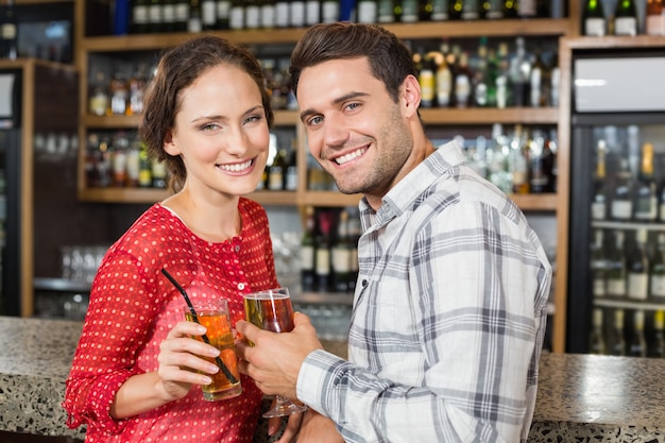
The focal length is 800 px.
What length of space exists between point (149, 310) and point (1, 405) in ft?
1.91

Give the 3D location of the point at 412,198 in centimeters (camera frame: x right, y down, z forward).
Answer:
(13, -4, 128)

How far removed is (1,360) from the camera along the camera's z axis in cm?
186

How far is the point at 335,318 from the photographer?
4016mm

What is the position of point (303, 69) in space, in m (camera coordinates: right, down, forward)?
(-0.05, -0.26, 1.38)

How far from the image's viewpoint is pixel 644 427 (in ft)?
4.65

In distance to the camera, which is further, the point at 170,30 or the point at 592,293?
the point at 170,30

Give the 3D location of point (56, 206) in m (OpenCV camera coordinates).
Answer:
(-1.58, -0.09, 4.59)

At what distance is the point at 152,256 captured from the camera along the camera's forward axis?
1.42 m

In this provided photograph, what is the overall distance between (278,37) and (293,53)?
9.30 ft

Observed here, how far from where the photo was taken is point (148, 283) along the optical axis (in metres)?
1.41

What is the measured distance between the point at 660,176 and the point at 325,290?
68.9 inches

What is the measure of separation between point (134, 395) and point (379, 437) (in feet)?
1.48

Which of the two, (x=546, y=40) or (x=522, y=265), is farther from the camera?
(x=546, y=40)

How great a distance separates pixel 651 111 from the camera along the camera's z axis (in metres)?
3.65

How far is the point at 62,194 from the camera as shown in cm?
462

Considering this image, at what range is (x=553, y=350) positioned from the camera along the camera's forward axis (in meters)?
3.83

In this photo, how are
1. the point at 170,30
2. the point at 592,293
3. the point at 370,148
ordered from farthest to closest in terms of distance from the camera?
the point at 170,30
the point at 592,293
the point at 370,148

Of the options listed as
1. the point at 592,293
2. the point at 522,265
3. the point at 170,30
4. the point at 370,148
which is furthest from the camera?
the point at 170,30

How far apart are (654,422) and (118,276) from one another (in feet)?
3.25

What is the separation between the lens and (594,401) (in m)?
1.60

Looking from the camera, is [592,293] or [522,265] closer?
[522,265]

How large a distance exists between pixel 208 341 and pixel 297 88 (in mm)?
465
